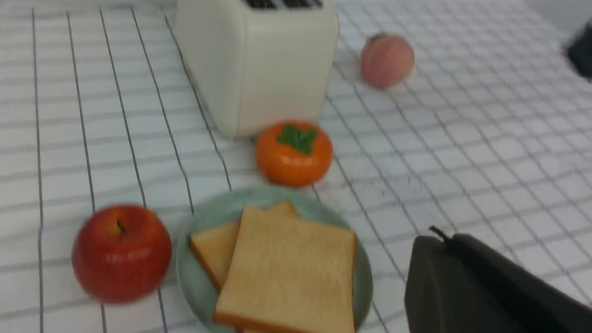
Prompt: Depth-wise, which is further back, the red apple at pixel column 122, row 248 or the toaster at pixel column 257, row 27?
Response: toaster

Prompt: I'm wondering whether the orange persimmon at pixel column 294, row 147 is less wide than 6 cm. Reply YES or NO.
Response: NO

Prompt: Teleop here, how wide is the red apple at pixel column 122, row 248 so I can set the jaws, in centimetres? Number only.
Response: 7.8

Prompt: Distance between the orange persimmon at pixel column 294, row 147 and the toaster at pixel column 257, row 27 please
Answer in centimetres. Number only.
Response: 13.6

